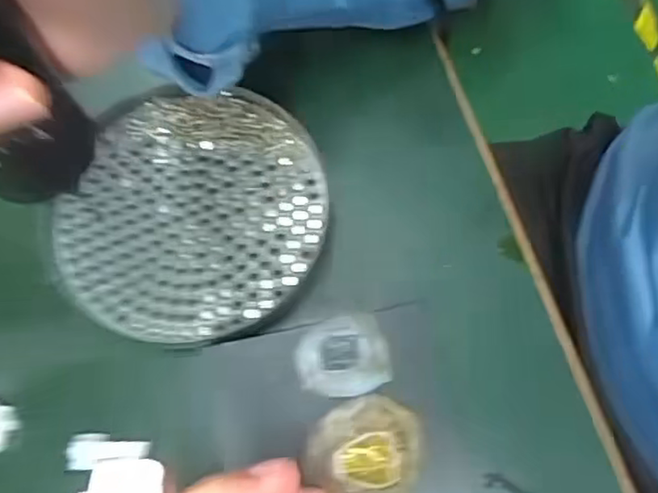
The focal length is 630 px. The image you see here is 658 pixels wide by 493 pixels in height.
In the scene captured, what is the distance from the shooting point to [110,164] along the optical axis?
28.9 centimetres

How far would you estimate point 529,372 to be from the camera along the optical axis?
289 mm

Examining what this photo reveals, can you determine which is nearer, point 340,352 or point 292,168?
point 340,352

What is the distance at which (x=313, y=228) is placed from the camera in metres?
0.277

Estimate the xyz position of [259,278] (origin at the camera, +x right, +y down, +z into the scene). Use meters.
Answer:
(-0.029, 0.013, 0.270)

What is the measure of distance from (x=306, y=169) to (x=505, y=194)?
0.092 meters

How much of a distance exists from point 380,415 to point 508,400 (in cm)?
7.7

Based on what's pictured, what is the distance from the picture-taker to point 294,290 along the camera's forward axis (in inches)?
10.56

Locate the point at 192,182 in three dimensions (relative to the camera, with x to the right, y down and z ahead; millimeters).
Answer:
(-59, -28, 285)

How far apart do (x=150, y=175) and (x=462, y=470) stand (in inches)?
7.19

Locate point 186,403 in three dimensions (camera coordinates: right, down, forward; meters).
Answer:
(-0.056, 0.062, 0.258)

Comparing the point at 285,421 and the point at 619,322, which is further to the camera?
the point at 619,322

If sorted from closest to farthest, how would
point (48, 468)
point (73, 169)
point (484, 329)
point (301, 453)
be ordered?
point (73, 169)
point (301, 453)
point (48, 468)
point (484, 329)

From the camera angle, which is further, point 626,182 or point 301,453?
point 626,182

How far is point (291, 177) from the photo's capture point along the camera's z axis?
11.17 inches

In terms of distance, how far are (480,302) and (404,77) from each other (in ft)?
0.383

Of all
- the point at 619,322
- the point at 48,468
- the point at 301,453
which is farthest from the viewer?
the point at 619,322

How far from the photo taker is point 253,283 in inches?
10.64

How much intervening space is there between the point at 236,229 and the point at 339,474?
0.111 metres

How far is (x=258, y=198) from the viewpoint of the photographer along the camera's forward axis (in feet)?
0.925

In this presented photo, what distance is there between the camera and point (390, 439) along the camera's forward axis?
0.228 metres

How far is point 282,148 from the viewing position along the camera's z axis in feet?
0.939
